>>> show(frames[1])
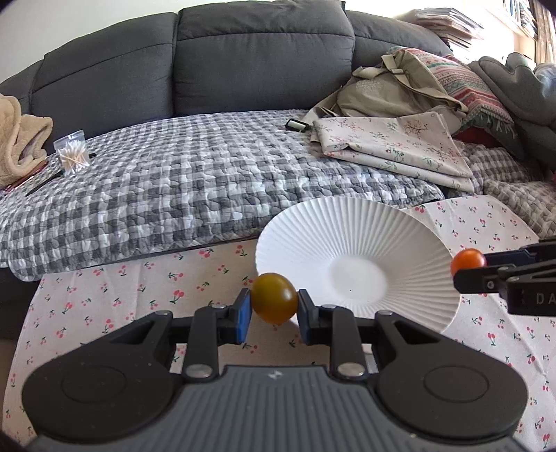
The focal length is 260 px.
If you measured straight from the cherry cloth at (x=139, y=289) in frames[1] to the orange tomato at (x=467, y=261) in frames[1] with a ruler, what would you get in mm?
325mm
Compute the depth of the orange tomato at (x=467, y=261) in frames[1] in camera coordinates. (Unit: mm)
157mm
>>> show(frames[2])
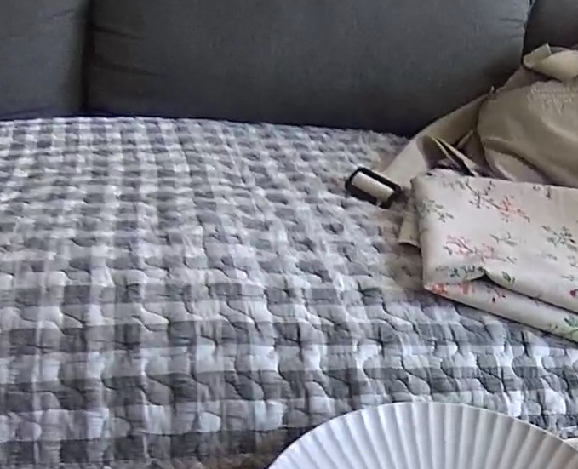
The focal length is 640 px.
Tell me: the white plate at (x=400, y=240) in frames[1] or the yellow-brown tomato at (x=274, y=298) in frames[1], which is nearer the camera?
The yellow-brown tomato
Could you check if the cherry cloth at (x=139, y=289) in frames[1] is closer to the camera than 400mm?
Yes
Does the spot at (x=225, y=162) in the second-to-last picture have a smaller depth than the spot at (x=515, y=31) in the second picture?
Yes
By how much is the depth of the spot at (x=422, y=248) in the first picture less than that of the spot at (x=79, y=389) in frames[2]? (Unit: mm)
64mm
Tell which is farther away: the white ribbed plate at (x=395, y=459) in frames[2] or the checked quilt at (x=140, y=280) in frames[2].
The checked quilt
